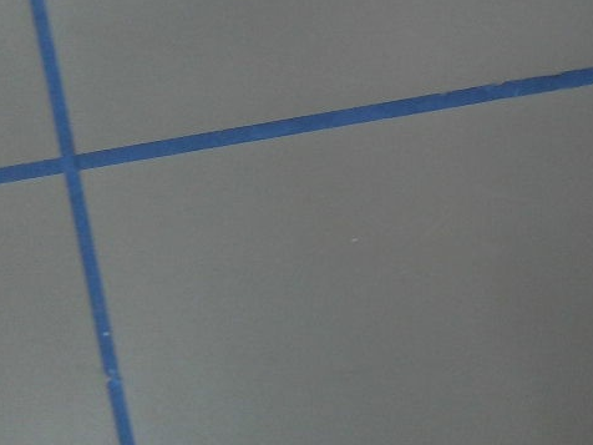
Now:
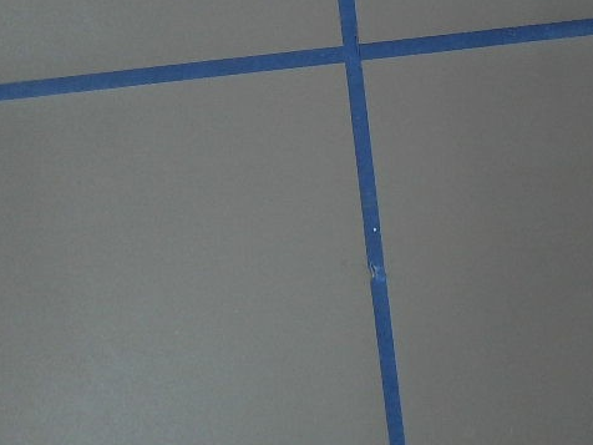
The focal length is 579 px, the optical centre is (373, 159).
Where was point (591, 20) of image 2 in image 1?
[297, 118]
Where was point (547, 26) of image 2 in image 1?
[255, 127]
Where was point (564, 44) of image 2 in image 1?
[273, 143]
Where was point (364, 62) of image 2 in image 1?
[82, 172]
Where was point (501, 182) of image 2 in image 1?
[223, 282]
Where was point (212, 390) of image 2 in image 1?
out of view
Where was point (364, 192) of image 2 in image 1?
[92, 298]
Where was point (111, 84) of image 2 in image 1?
out of view
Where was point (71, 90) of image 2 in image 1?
out of view
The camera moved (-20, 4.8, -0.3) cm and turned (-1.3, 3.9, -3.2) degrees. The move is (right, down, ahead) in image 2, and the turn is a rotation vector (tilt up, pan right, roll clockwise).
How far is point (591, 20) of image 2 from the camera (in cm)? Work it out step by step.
Match in image 1: (297, 118)
Lens distortion: small
Corrected for the turn = (297, 118) rotated by (1.3, -3.9, 3.2) degrees = (259, 99)
Disparity in x = 259 - 591 = -332 px
Pixels from centre = 259 - 373 = -114 px
Depth = (focal length * move right - pixels from centre * move ahead) / disparity = (579 * (-20) - (-114) * (-0.3)) / (-332) = (-11580 - 34.2) / (-332) = -11614.2 / (-332) = 35.0 cm
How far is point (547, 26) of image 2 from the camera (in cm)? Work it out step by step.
Match in image 1: (255, 127)
Lens distortion: small
Corrected for the turn = (255, 127) rotated by (1.3, -3.9, 3.2) degrees = (215, 105)
Disparity in x = 215 - 547 = -332 px
Pixels from centre = 215 - 373 = -158 px
Depth = (focal length * move right - pixels from centre * move ahead) / disparity = (579 * (-20) - (-158) * (-0.3)) / (-332) = (-11580 - 47.4) / (-332) = -11627.4 / (-332) = 35.0 cm
